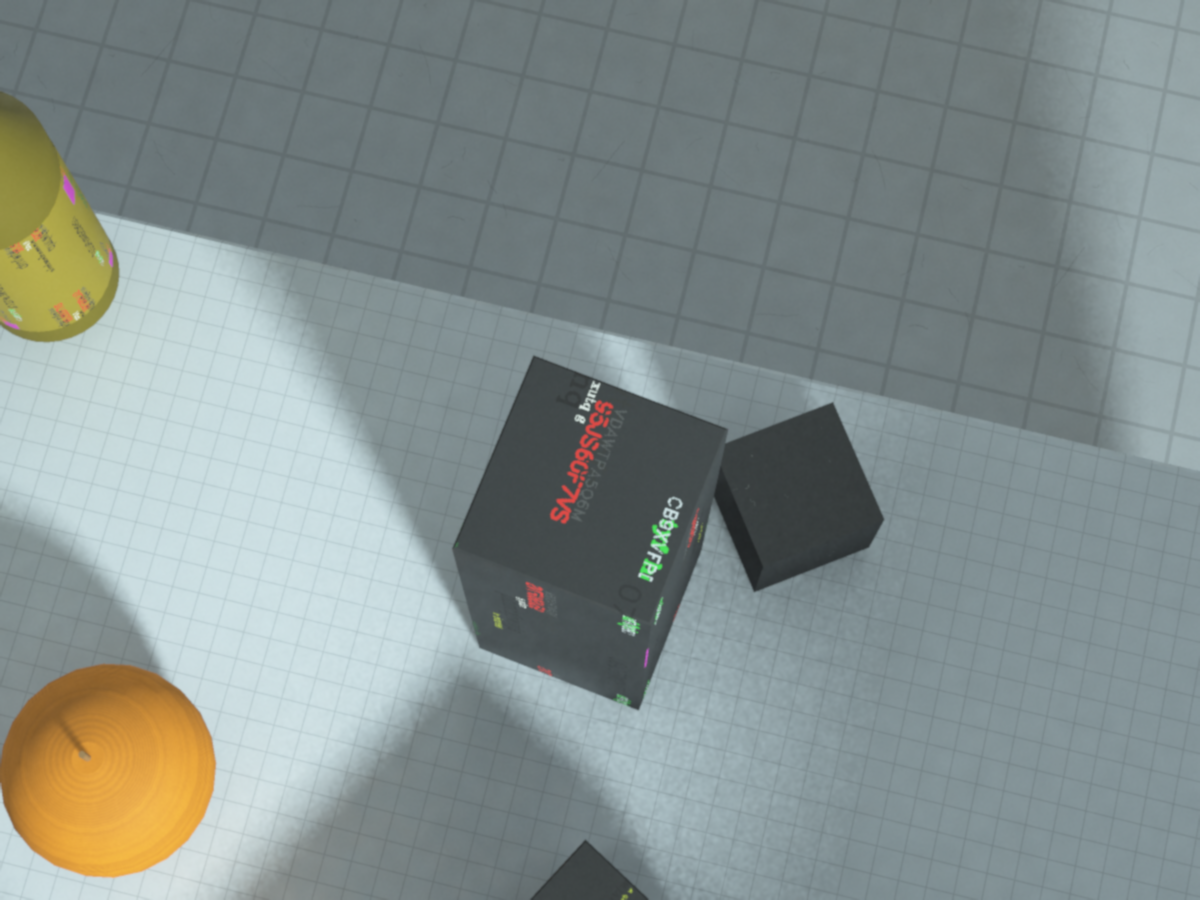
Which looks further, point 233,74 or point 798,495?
point 233,74

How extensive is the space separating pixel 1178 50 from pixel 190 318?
1007 millimetres

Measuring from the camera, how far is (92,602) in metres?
0.931

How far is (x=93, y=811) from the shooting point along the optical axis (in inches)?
33.03

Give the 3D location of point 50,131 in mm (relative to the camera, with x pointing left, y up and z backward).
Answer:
(411, 238, -1703)

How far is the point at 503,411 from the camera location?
95.3 cm

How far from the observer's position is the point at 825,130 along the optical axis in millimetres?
1706

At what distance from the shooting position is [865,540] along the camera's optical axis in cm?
91.8

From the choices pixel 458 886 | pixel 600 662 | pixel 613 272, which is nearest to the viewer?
pixel 600 662

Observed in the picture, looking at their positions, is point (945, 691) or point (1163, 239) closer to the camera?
point (945, 691)

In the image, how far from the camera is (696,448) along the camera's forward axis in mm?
751

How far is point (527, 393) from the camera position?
2.480 ft

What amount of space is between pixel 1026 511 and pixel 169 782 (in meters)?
0.364

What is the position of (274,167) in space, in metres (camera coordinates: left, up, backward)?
(0.243, 0.210, -1.696)

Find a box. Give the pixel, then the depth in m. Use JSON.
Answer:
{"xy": [587, 530], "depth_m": 0.744}

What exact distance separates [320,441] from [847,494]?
0.222 meters

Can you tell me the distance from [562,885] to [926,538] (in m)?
0.219

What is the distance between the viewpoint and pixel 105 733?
2.768ft
